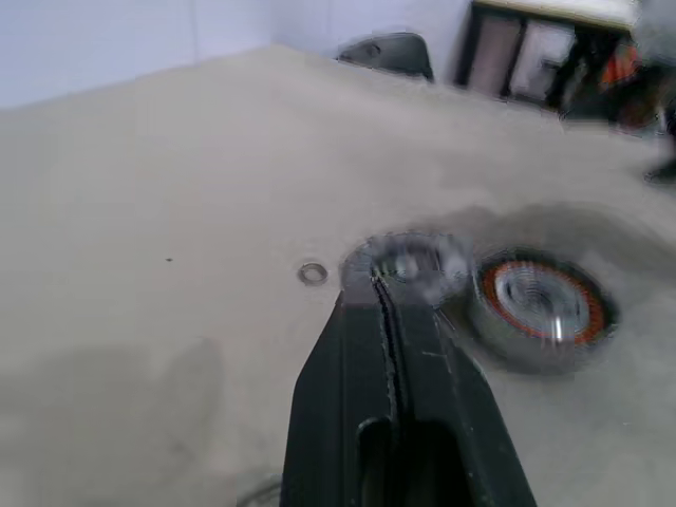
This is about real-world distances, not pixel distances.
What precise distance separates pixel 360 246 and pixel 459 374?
25.2 centimetres

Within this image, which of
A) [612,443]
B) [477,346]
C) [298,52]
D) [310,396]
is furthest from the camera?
[298,52]

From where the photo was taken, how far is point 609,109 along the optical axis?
11.25 inches

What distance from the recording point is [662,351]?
0.885ft

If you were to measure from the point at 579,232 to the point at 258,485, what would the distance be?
330mm

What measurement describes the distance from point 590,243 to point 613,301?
0.107 m

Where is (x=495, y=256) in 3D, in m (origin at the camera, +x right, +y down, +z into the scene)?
(0.110, 0.000, 0.290)

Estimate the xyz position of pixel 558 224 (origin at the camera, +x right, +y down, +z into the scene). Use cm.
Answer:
(19.9, -2.8, 37.3)

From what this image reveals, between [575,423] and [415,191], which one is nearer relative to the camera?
[575,423]

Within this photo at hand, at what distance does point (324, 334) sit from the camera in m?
0.076

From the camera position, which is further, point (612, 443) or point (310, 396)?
point (612, 443)

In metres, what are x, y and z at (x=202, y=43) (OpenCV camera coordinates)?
(-0.243, -0.379, 0.735)

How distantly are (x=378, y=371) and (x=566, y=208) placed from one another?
15.71 inches

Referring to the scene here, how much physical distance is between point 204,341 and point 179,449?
0.067 m

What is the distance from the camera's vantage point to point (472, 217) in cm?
37.4

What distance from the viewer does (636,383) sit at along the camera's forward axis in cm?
24.8

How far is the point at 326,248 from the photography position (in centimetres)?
32.8

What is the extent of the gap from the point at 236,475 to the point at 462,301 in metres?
0.175

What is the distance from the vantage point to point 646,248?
1.158ft

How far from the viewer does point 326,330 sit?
7.6 cm

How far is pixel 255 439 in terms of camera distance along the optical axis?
0.682 ft

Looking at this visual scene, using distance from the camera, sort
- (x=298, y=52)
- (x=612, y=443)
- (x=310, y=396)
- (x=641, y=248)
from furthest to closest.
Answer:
1. (x=298, y=52)
2. (x=641, y=248)
3. (x=612, y=443)
4. (x=310, y=396)
